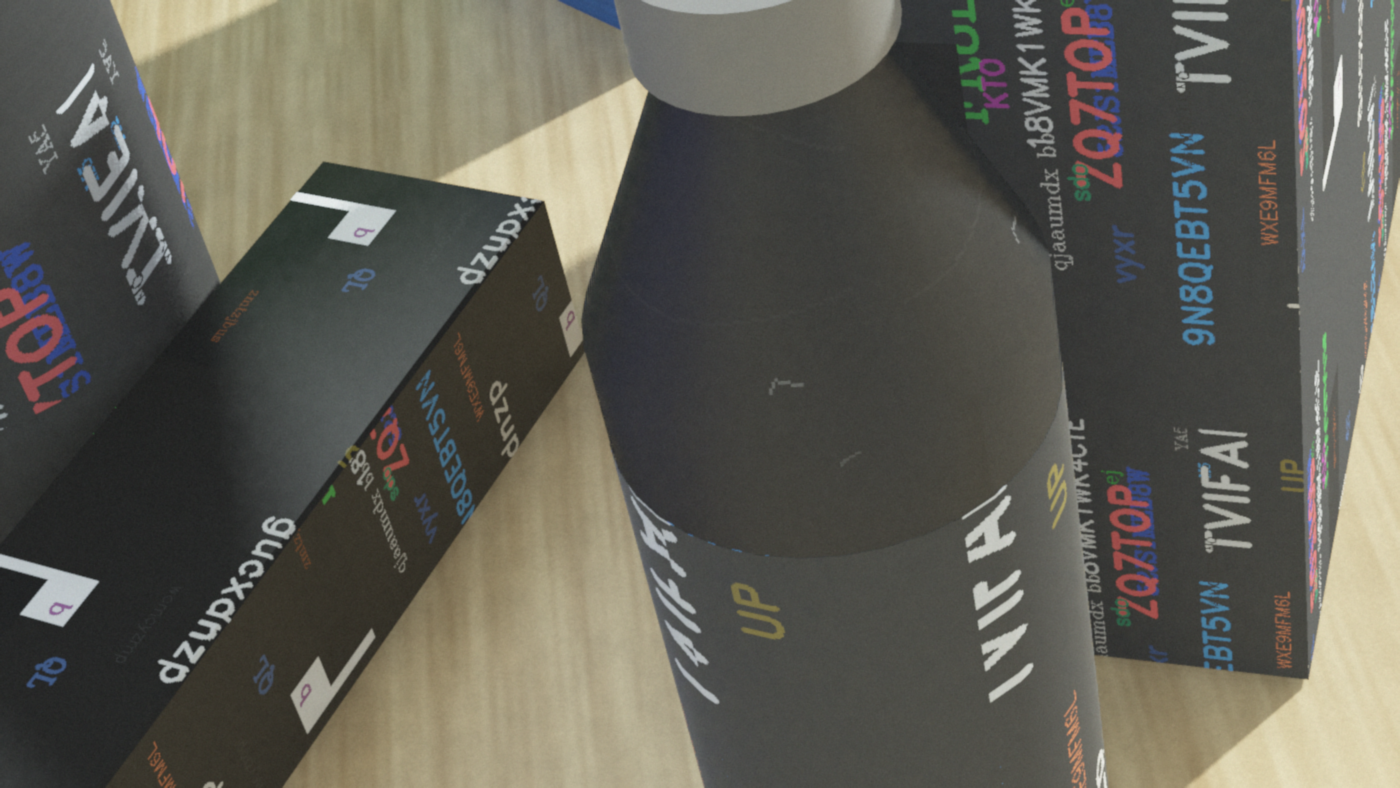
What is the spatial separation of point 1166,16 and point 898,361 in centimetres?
6.6

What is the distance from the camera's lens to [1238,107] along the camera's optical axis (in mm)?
328

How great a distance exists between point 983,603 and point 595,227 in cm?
21.4

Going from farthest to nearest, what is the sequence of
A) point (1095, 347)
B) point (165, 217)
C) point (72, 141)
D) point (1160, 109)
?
1. point (165, 217)
2. point (72, 141)
3. point (1095, 347)
4. point (1160, 109)

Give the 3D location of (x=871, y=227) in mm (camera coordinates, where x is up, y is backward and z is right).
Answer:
(18, -282, 18)

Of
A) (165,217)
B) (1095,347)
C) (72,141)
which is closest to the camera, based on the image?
(1095,347)

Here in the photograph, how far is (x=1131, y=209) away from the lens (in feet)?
1.131

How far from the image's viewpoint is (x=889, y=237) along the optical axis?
0.283 m

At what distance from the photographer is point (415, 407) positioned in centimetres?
43.4

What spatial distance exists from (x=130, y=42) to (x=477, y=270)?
0.579ft

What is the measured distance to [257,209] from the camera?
1.752 feet

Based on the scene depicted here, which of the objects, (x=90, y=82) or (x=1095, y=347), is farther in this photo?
(x=90, y=82)

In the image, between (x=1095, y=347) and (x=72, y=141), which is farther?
(x=72, y=141)

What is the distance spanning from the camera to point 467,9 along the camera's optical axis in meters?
0.574

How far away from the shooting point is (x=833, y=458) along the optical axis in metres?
0.289

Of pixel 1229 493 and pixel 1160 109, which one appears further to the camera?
pixel 1229 493

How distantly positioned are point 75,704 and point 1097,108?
17.4 centimetres

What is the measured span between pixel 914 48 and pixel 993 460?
64 millimetres

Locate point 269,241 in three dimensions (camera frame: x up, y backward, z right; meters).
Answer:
(0.027, -0.463, -0.076)

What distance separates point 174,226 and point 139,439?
0.043 metres

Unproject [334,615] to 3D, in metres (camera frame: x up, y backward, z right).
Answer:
(-0.036, -0.423, -0.059)

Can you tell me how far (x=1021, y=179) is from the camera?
34.7cm

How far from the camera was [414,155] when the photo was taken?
0.538 meters
